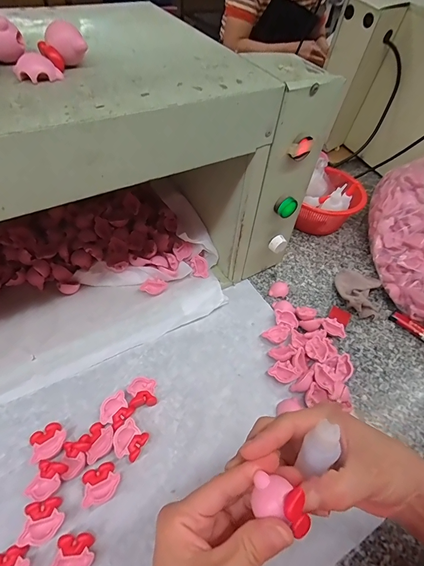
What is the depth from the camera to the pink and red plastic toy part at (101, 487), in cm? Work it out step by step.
Opposite edges: (101, 464), (101, 504)
Real size across the view ≈ 4.0 cm
Size in pixels = 504 − 464 = 40 px
Focal length ≈ 320 px
Depth = focal length × real size / size in pixels = 320 × 4.0 / 40 = 32.0 cm
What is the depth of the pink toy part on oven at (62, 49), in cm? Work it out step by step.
Opposite edges: (46, 29), (82, 60)
Real size across the view ≈ 3.8 cm
Size in pixels = √((82 − 46)² + (60 − 29)²) = 48 px
Depth = focal length × real size / size in pixels = 320 × 3.8 / 48 = 25.3 cm
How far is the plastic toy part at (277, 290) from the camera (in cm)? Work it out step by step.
Opposite edges: (268, 290), (288, 290)
Real size across the view ≈ 3.2 cm
Size in pixels = 288 − 268 = 20 px
Depth = focal length × real size / size in pixels = 320 × 3.2 / 20 = 51.2 cm
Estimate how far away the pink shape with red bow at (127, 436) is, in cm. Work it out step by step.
Opposite edges: (140, 430), (115, 455)
Real size across the view ≈ 3.8 cm
Size in pixels = √((140 − 115)² + (455 − 430)²) = 35 px
Depth = focal length × real size / size in pixels = 320 × 3.8 / 35 = 34.7 cm
